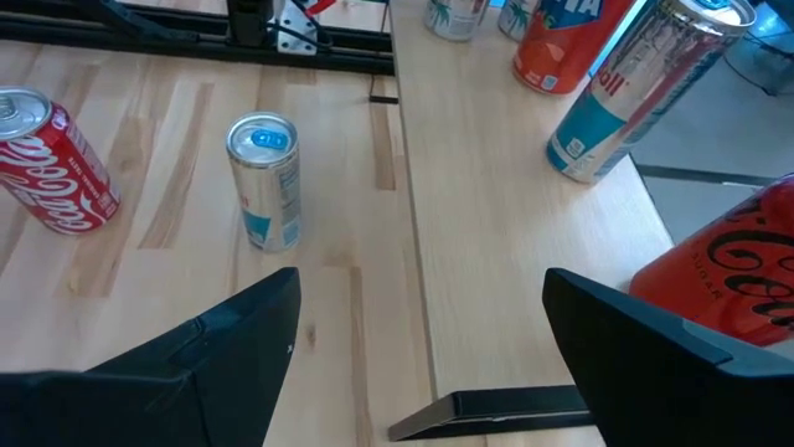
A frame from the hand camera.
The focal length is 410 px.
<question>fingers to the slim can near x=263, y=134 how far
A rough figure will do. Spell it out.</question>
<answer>twenty-four centimetres</answer>
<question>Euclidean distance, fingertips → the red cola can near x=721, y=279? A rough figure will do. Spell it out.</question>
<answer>seventeen centimetres</answer>
